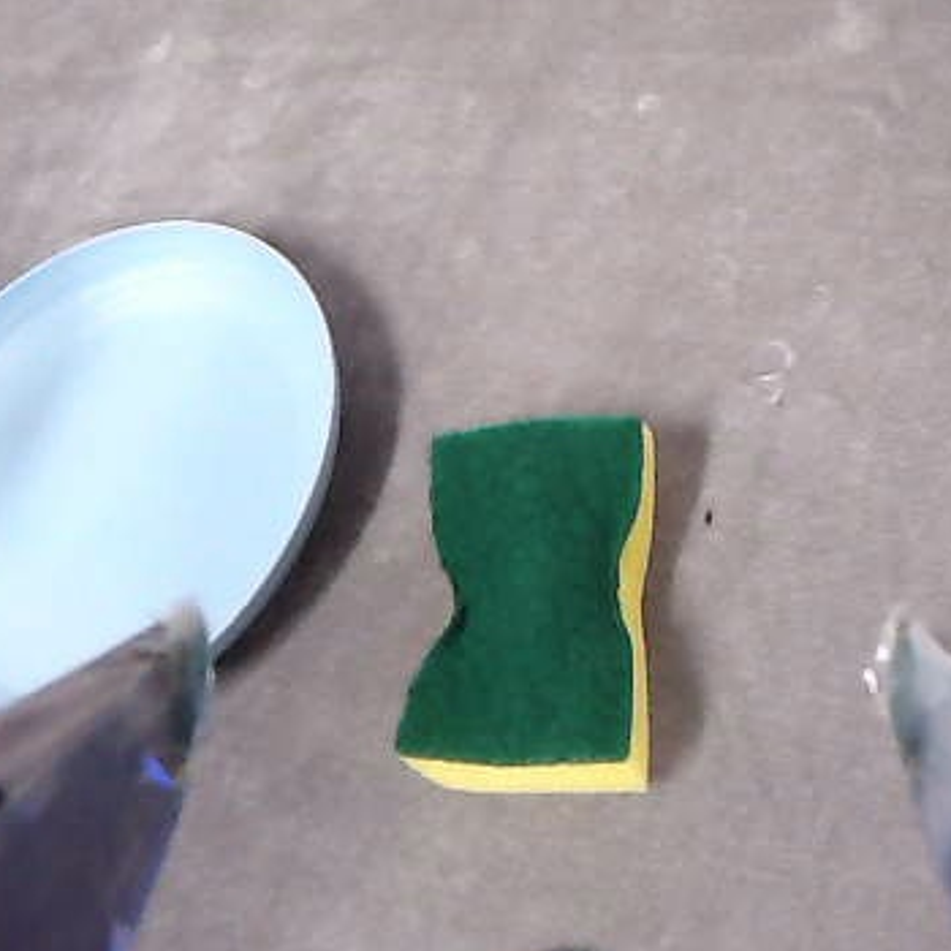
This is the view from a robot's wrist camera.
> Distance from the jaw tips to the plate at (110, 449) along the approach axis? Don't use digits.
three hundred three millimetres
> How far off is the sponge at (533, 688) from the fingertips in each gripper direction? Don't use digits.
left: four millimetres, down: one hundred thirteen millimetres, forward: one hundred fifty-eight millimetres
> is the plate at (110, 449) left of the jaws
yep
